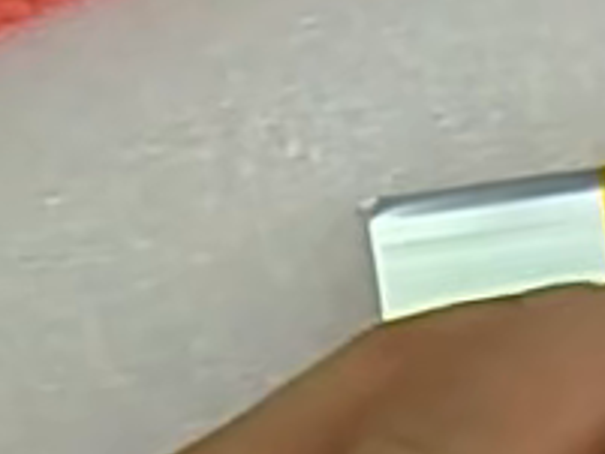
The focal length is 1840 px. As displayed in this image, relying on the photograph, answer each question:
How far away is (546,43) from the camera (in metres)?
0.184

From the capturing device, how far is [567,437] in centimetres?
13.8

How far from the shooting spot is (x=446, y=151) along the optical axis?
183 millimetres

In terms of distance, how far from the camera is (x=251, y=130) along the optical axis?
185mm

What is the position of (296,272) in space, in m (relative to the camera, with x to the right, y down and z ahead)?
(-0.001, 0.004, 0.182)

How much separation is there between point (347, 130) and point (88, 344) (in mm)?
33

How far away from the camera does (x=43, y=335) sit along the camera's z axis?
0.607 feet

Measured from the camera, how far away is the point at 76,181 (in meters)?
0.186

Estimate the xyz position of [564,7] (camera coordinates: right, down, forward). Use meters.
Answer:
(0.026, -0.022, 0.184)

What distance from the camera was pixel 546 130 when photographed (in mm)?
183

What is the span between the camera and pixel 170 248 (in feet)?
0.605

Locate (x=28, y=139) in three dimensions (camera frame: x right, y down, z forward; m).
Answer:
(-0.027, -0.009, 0.187)

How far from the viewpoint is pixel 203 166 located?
0.185 meters
